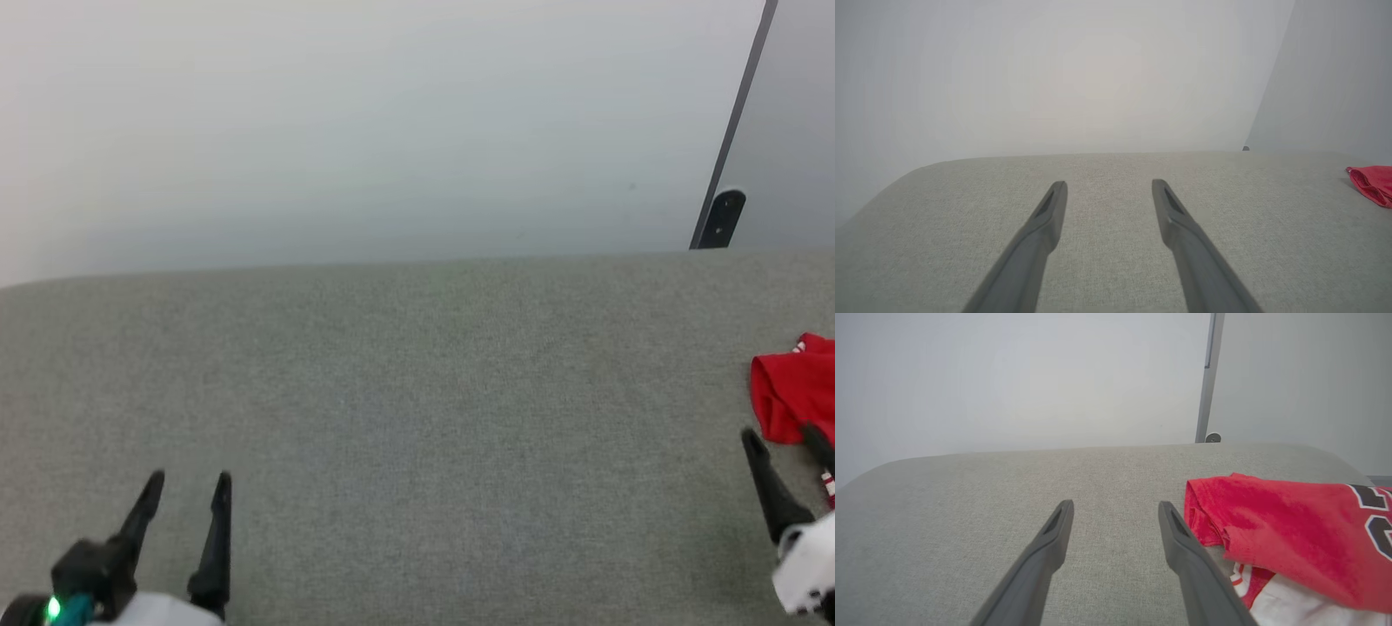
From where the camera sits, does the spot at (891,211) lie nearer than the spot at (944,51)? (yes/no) yes
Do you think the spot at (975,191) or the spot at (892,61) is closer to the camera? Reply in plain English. It's the spot at (975,191).
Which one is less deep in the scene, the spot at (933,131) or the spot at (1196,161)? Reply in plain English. Closer: the spot at (1196,161)
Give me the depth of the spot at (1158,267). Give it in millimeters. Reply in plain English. Maybe 218 mm.
